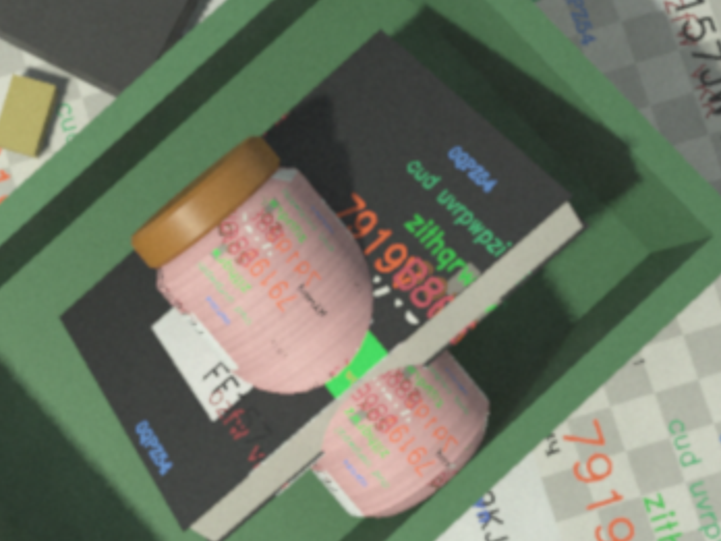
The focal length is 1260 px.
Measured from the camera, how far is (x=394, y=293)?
0.44 metres

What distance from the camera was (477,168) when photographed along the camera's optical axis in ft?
1.48

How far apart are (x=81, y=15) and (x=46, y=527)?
0.22 meters

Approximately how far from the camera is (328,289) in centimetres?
43.4

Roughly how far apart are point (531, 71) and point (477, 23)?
0.03 m

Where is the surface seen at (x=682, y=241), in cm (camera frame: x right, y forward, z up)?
(12.5, 51.7, 1.2)

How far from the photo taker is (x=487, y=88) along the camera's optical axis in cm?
55.6

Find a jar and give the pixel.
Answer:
(307,324)

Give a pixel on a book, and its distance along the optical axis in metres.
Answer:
(419,247), 0.445 metres

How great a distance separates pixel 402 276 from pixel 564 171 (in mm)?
143

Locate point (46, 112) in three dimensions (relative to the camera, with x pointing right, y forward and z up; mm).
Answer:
(-134, 528, 67)

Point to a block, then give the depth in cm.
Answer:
[25, 117], 52.7 cm

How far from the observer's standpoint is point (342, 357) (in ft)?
1.42

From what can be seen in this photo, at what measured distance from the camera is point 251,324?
43.1 cm

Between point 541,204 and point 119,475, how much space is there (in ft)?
0.71

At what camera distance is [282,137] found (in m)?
0.50

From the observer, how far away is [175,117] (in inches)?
20.36
